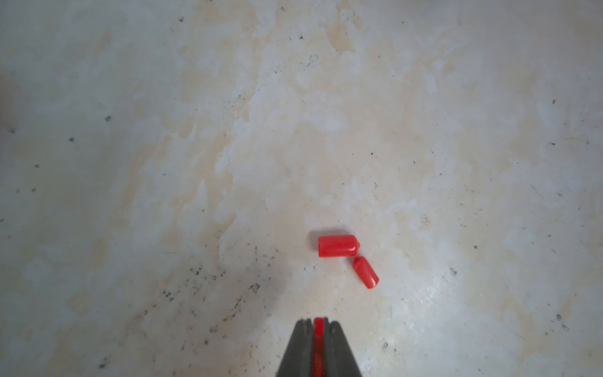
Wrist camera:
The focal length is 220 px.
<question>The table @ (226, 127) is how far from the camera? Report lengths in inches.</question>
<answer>5.4 inches, roughly.</answer>
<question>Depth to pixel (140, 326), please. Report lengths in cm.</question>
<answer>Around 12.2 centimeters.</answer>
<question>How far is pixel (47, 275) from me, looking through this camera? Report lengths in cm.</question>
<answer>Roughly 12.3 centimeters.</answer>
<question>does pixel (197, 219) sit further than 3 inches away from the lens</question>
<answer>yes</answer>
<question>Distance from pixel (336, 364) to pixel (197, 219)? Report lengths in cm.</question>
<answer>Around 10.1 centimeters, point to point.</answer>
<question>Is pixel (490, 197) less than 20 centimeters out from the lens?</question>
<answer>yes</answer>
